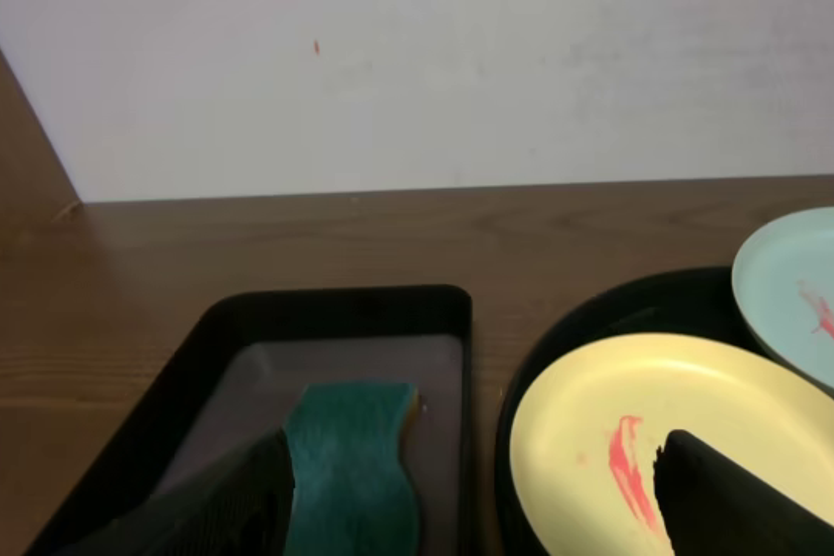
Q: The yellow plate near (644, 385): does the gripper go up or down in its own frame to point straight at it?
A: down
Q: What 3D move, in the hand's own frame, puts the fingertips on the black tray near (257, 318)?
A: left by 6 inches, down by 5 inches and forward by 10 inches
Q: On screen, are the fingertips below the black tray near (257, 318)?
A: yes
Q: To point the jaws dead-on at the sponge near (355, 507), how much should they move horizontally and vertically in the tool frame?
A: left by 2 inches and down by 5 inches
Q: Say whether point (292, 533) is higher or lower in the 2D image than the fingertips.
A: lower
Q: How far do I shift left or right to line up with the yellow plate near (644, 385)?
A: right by 4 inches
